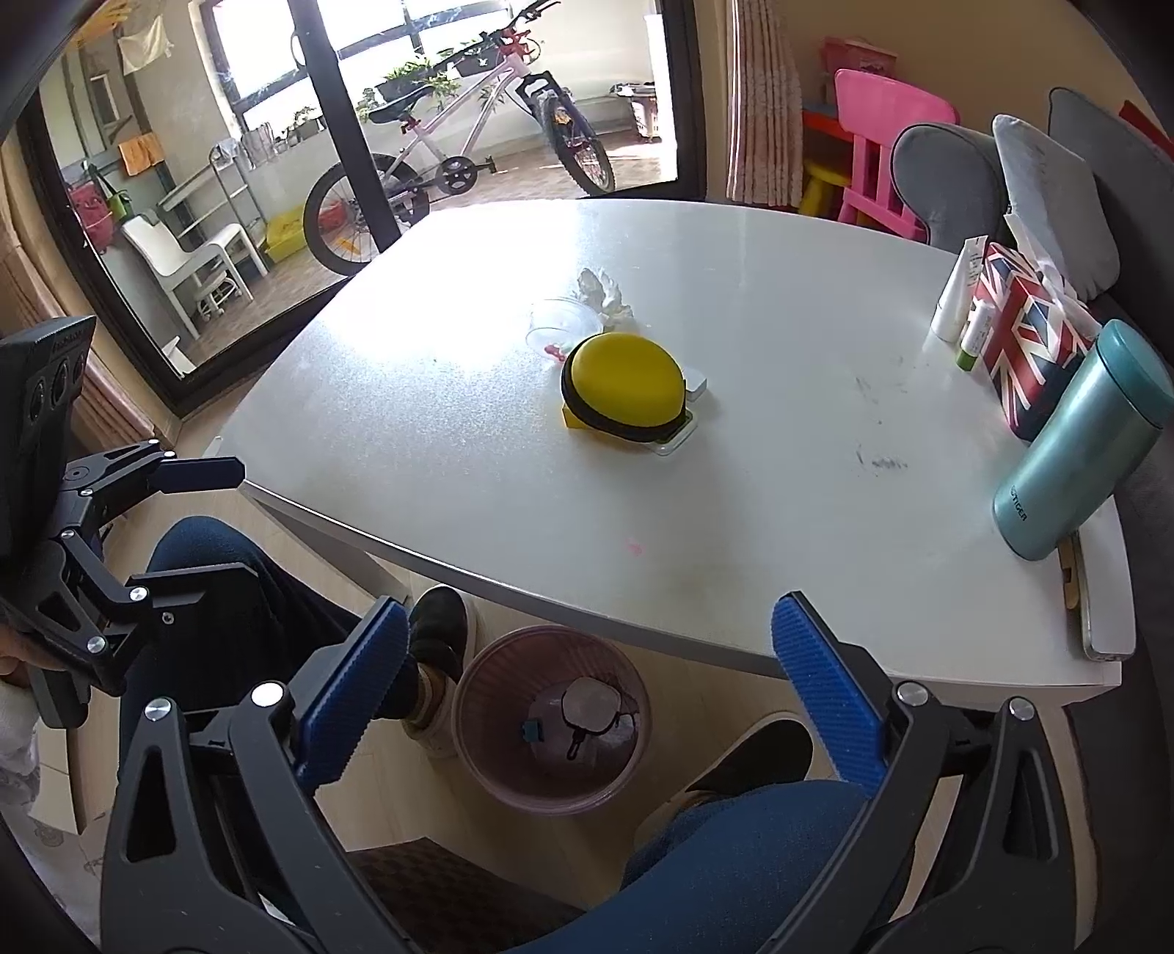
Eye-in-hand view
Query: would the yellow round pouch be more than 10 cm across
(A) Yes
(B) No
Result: B
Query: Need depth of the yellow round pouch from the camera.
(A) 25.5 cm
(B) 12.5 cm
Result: A
